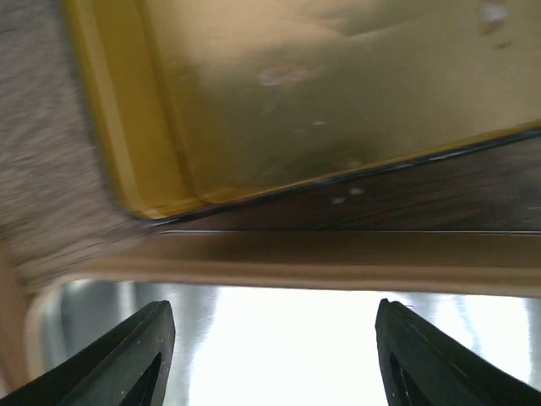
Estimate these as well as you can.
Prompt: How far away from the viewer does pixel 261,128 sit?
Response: Maybe 13.0 centimetres.

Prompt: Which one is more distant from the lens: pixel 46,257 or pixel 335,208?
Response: My answer is pixel 46,257.

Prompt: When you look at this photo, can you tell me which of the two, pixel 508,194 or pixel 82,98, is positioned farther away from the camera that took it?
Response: That would be pixel 82,98.

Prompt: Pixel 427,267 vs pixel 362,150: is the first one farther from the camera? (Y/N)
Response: N

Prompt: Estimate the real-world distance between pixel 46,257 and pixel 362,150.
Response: ~15.6 centimetres

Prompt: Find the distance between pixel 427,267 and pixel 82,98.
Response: It's about 15.3 centimetres.

